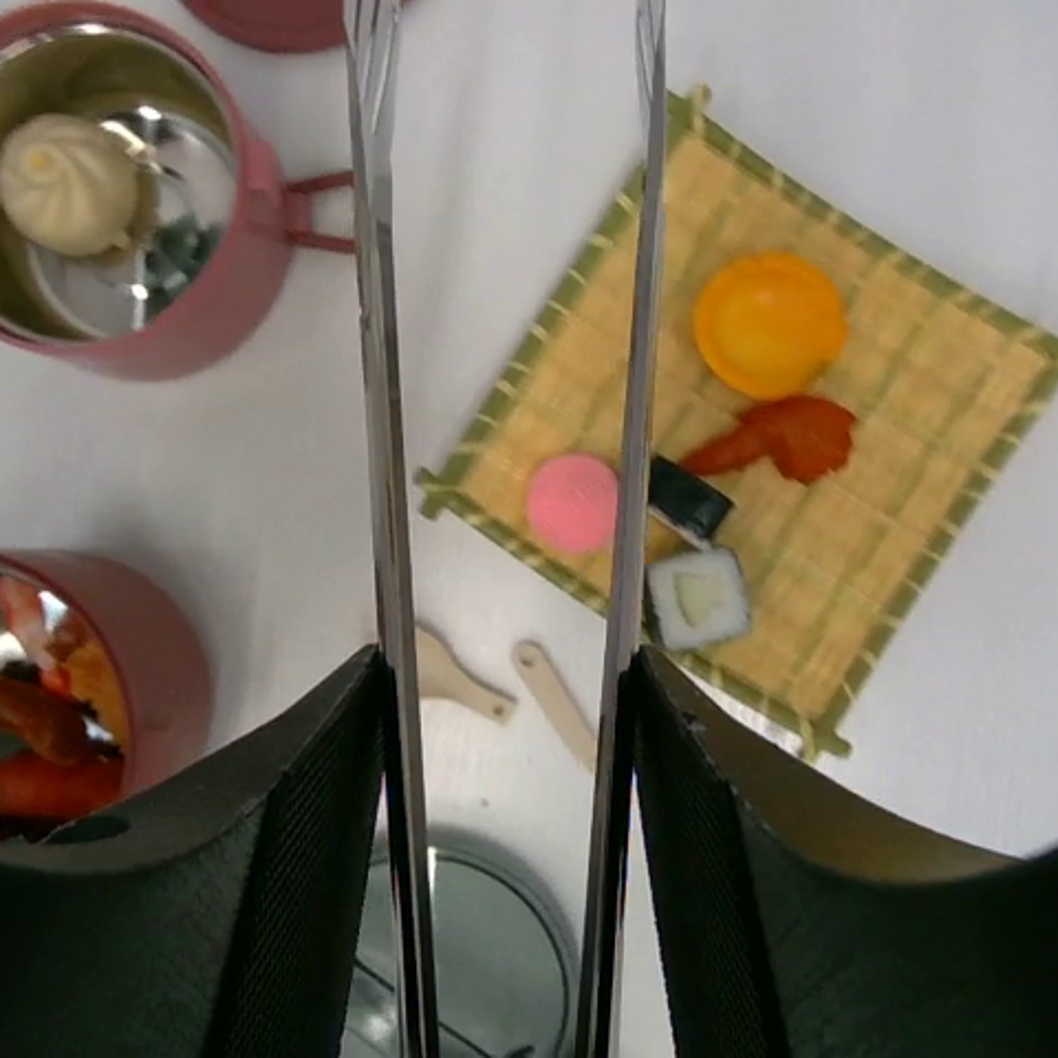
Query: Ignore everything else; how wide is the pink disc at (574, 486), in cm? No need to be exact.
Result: About 4 centimetres
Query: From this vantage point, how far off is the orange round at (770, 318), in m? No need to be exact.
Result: About 0.37 metres
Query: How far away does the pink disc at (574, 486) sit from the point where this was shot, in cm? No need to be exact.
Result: About 39 centimetres
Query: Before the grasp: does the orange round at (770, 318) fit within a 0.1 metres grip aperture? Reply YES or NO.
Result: YES
